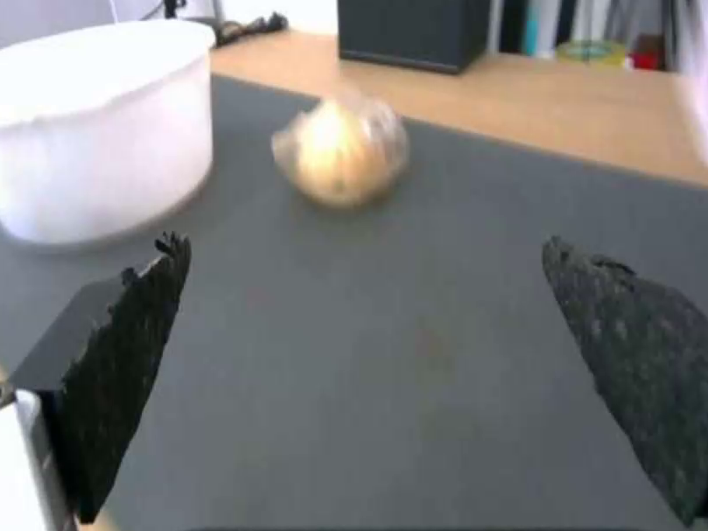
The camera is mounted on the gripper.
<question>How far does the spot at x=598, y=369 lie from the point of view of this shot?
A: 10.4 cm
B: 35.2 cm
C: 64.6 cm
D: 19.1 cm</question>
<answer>A</answer>
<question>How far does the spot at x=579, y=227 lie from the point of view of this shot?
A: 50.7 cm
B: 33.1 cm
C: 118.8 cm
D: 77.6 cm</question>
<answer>B</answer>
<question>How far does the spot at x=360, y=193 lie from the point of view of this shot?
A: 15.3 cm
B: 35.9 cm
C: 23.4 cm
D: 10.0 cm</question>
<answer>B</answer>
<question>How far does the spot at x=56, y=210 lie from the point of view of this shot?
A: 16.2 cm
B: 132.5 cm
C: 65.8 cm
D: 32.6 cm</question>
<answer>D</answer>
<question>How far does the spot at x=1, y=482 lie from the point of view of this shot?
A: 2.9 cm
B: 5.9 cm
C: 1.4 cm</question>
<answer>B</answer>
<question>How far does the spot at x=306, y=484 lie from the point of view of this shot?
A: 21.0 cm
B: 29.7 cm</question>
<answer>A</answer>
